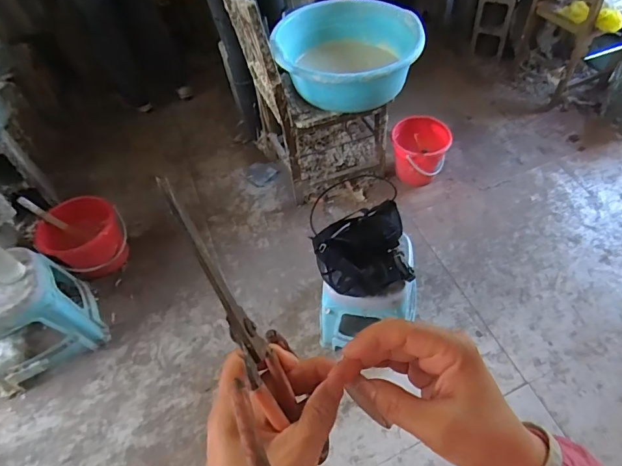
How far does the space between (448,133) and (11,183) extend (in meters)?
1.86

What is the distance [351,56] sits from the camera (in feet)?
5.66

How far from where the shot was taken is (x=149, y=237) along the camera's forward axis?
1.88 m

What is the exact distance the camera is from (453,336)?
0.803ft

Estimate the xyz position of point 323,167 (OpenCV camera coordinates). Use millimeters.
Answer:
(70, -320, 2032)

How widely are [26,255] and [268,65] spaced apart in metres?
0.99

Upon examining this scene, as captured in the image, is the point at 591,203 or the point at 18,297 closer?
the point at 18,297

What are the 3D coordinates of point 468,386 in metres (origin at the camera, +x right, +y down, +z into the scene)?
(0.093, 0.091, 0.235)

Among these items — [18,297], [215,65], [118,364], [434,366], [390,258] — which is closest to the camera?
[434,366]

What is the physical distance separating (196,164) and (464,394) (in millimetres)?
2219

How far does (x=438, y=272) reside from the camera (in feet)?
5.34

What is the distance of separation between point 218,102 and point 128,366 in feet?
5.61

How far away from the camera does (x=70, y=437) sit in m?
1.40

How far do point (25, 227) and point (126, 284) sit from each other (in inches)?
22.72

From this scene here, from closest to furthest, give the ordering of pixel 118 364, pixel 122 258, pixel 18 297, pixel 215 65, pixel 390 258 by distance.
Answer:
pixel 390 258 → pixel 18 297 → pixel 118 364 → pixel 122 258 → pixel 215 65

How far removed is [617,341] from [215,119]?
242.7 centimetres

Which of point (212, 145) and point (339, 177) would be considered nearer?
point (339, 177)

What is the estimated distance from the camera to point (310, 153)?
7.115 ft

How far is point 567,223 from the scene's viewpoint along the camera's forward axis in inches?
68.86

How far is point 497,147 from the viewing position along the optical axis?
2.16m

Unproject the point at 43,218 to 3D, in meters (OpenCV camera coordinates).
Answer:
(-1.004, -0.056, 1.726)

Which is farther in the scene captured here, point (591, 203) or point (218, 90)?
point (218, 90)

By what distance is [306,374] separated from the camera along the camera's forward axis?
0.892ft
